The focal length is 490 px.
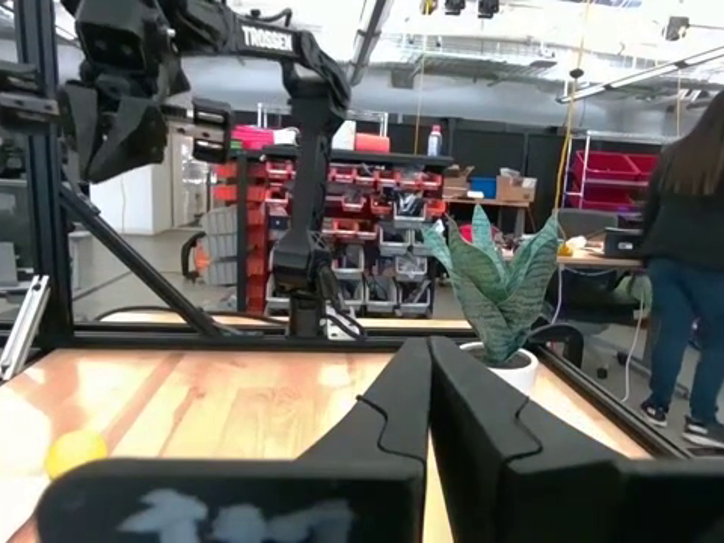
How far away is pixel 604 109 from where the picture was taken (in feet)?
16.198

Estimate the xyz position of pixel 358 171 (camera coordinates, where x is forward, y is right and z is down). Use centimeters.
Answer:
(235.2, -1.6, -48.1)

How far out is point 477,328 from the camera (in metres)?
0.532

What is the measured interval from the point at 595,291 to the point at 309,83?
104.47 inches

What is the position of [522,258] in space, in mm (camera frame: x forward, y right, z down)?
(500, 166, -13)

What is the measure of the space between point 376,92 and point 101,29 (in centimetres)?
481.6

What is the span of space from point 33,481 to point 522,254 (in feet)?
1.591

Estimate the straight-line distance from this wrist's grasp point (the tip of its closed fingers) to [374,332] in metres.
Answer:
0.704

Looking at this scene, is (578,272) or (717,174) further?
(578,272)

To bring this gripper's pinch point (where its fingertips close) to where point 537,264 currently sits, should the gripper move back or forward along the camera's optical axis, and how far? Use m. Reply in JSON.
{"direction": "forward", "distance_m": 0.367}

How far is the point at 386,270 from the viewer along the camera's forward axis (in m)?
2.421

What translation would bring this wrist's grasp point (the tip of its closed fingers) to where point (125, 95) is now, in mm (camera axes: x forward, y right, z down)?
(294, -206, -162)

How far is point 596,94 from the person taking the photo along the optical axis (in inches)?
193.94

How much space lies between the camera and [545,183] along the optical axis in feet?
15.628

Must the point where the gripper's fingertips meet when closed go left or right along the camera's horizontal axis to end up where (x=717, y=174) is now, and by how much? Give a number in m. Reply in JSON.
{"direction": "right", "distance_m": 1.355}

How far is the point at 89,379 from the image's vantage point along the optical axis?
618mm

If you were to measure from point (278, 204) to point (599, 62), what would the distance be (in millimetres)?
4031

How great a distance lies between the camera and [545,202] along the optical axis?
4.763 meters

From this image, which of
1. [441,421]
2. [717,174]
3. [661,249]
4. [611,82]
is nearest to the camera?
[441,421]

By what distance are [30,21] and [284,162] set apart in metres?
1.830

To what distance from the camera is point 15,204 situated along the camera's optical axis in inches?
116.27

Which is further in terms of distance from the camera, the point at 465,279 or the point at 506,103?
the point at 506,103

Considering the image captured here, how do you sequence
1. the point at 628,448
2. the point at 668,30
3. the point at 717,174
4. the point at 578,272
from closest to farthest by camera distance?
the point at 628,448 < the point at 717,174 < the point at 578,272 < the point at 668,30

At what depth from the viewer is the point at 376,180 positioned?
2.338m

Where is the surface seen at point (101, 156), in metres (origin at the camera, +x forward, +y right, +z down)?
(0.367, -0.193, -0.086)

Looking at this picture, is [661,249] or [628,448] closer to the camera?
[628,448]

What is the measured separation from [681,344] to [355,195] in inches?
64.63
